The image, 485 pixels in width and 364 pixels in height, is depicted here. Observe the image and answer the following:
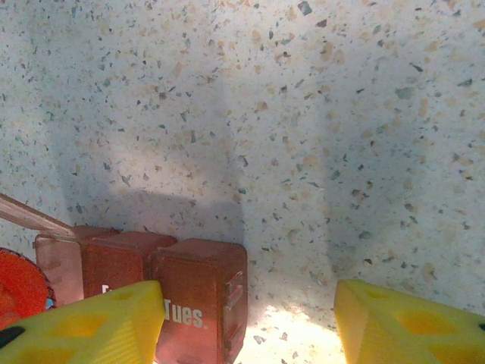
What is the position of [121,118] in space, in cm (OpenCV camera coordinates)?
(-5.1, -2.7, 12.2)

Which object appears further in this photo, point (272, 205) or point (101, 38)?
point (101, 38)

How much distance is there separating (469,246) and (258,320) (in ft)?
0.230

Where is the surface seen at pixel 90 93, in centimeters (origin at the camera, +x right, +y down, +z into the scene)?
(-6.6, -4.0, 12.8)

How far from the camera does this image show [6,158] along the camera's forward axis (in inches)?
6.01

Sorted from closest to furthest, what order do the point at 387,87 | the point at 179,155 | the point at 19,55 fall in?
the point at 387,87 → the point at 179,155 → the point at 19,55

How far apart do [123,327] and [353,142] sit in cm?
7.9

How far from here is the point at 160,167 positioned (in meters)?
0.117

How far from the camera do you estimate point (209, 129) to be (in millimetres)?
108

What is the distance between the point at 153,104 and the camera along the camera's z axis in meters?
0.116

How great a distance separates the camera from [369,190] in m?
0.090

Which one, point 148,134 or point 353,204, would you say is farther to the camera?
point 148,134

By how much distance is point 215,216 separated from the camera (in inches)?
4.32

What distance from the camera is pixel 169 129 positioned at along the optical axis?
11.4cm

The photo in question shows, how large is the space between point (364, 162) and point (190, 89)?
0.066 meters

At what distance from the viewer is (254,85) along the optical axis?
100 millimetres

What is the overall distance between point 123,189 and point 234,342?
0.245 feet
